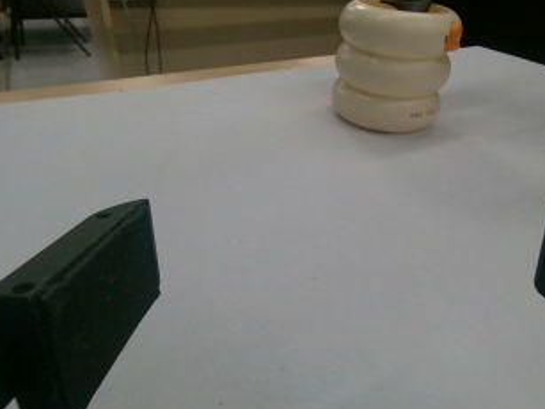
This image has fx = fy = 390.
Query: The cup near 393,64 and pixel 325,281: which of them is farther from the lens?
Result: The cup near 393,64 is further.
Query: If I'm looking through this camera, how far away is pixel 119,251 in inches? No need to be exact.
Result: About 3 inches from the camera.
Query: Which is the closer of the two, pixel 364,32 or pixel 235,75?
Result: That's pixel 364,32.
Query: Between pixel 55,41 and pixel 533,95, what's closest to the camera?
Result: pixel 533,95
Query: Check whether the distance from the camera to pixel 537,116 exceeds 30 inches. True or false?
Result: False
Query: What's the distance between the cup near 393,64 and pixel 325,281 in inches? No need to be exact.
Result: Best guess: 8 inches.
